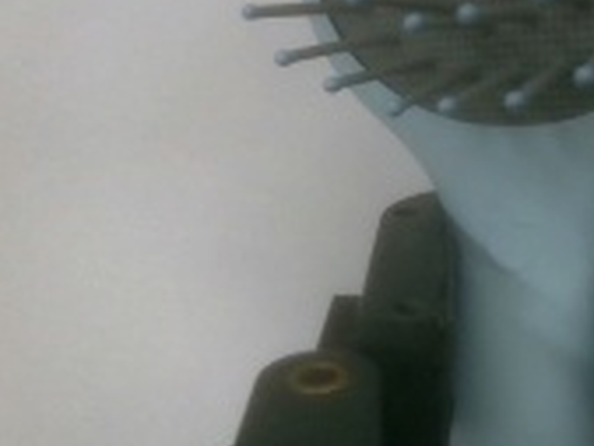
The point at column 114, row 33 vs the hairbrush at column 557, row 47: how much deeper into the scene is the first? roughly 15.7 cm
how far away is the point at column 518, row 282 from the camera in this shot roughly 8.7 cm
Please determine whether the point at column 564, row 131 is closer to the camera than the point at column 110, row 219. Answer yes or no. yes
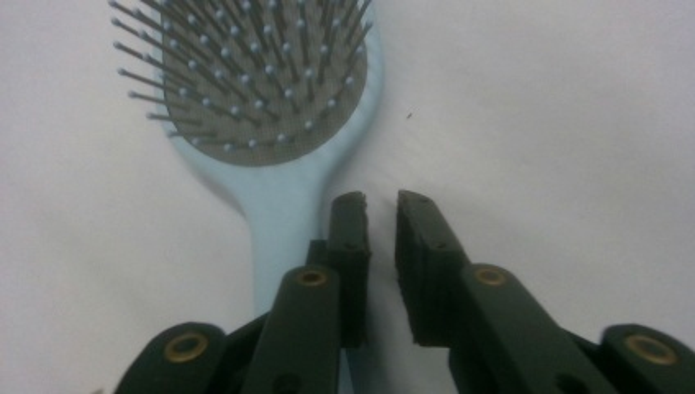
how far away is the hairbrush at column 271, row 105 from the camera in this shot roughly 9.2 cm
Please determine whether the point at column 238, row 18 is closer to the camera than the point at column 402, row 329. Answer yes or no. yes
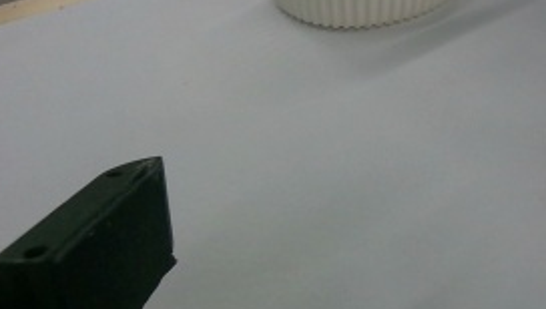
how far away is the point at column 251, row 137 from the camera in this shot roughly 23.1 cm
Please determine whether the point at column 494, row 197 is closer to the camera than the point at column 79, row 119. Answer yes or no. yes
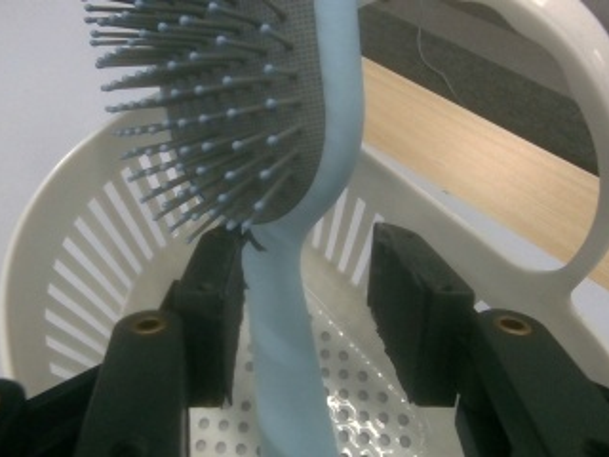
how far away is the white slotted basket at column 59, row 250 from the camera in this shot roughly 12.1 cm
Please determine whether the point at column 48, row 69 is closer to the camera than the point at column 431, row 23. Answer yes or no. yes
